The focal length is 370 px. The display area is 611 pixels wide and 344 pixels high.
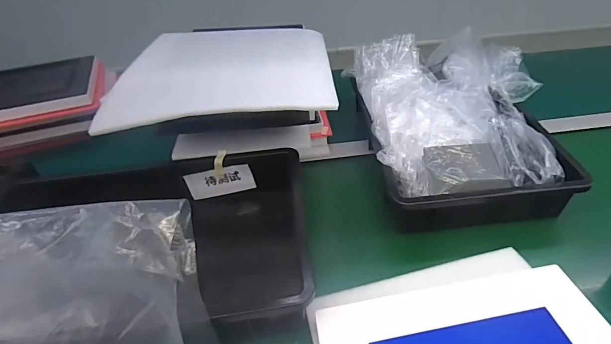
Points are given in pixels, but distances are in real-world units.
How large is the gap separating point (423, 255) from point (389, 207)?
0.092 m

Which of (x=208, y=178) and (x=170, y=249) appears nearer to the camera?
(x=170, y=249)

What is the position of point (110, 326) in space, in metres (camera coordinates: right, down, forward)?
(-0.189, 0.152, 0.378)

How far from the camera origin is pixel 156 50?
0.676m

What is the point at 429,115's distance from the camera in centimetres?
53.8

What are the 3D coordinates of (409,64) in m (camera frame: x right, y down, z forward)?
(0.214, -0.221, 0.738)

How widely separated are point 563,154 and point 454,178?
18.5 cm

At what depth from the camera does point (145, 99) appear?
20.22 inches

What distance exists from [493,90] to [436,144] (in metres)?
0.218

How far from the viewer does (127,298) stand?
0.370 metres

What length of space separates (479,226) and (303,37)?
0.476 metres

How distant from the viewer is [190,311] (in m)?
0.358

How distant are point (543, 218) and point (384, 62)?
41.5 cm

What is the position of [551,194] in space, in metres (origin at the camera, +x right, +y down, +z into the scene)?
(0.356, 0.032, 0.497)

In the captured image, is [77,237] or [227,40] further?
[227,40]

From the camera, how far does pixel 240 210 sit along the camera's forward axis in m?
0.638

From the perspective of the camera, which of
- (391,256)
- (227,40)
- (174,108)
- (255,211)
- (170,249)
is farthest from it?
(227,40)

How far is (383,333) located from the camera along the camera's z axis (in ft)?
1.253

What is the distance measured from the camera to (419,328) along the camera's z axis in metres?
0.385

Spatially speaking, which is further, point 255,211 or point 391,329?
point 255,211

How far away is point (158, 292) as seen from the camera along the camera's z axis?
0.368 m

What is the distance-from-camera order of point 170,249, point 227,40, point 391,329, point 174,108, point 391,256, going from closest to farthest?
point 170,249
point 391,329
point 174,108
point 391,256
point 227,40

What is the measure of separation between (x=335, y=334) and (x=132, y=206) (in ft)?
0.773
